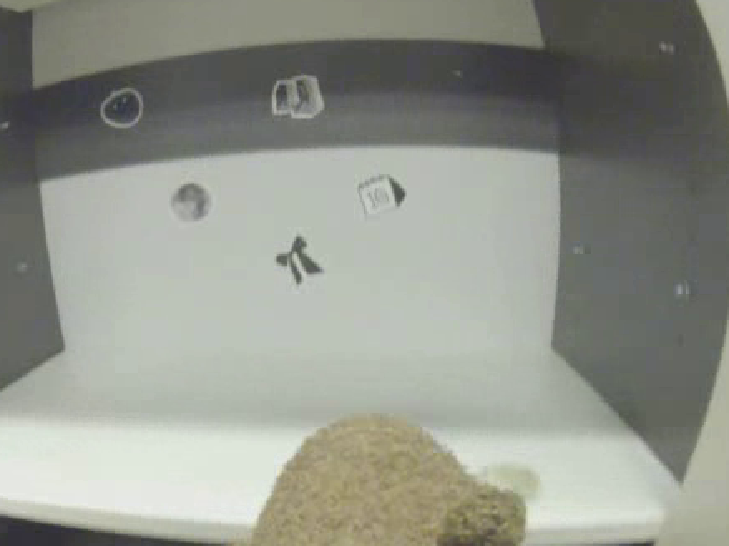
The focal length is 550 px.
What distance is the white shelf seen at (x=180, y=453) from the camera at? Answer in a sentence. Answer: The white shelf seen at (x=180, y=453) sits 27.8 cm from the camera.
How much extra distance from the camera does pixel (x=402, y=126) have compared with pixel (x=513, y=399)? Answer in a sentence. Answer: With pixel (x=513, y=399) set to zero depth, pixel (x=402, y=126) sits at 9.4 cm.
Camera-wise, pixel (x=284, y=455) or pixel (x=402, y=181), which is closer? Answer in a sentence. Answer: Of the two, pixel (x=284, y=455) and pixel (x=402, y=181), the one nearest the camera is pixel (x=284, y=455).
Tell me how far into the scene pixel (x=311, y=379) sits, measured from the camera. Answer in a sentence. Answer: Pixel (x=311, y=379) is at a depth of 41.8 cm.
